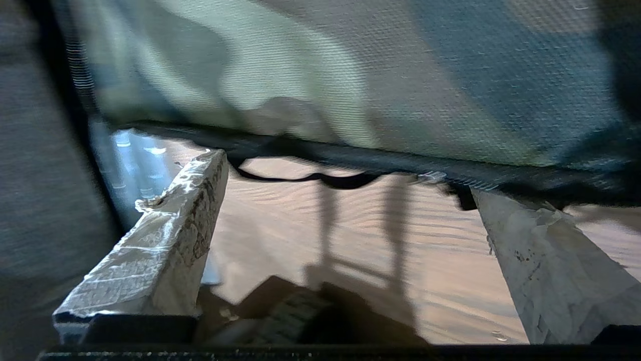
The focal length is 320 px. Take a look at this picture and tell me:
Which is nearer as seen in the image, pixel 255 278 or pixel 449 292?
pixel 449 292

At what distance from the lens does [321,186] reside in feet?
1.195

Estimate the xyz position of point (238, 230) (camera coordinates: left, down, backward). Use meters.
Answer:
(0.135, 0.075, -0.518)

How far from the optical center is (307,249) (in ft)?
1.394

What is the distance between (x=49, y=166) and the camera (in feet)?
1.693

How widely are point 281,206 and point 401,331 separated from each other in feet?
0.685

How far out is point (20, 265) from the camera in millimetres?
501

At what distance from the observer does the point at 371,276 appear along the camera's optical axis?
0.372 m

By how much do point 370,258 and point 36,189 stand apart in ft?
1.743

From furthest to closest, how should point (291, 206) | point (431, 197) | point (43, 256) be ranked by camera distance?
point (43, 256)
point (291, 206)
point (431, 197)

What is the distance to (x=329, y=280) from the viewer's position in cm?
42.3

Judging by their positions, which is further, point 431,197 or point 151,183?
point 151,183

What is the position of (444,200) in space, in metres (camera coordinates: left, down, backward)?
(-0.108, 0.015, -0.284)

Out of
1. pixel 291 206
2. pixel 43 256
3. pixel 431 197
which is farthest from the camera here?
pixel 43 256

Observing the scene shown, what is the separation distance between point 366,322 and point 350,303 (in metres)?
0.031

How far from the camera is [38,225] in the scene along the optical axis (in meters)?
0.513

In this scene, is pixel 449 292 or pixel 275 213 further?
pixel 275 213

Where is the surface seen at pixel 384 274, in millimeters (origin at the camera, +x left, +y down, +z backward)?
(-69, 100, -359)

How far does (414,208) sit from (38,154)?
575mm

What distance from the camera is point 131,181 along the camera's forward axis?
57.3cm

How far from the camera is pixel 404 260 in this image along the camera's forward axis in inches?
13.14

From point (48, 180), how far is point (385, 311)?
558 millimetres

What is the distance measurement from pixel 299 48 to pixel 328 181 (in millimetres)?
257
